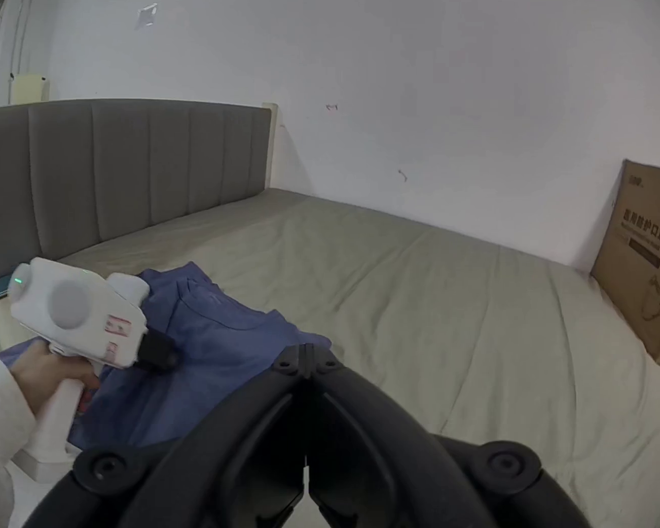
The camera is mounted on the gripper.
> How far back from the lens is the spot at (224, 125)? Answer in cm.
About 84.6 cm.
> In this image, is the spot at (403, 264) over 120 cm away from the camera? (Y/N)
N.
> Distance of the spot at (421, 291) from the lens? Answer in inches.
About 24.3 in.
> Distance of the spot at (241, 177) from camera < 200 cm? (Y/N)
Y.
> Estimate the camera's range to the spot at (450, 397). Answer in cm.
About 36.2 cm.
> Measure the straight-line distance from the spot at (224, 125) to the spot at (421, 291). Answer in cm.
About 79.5 cm.
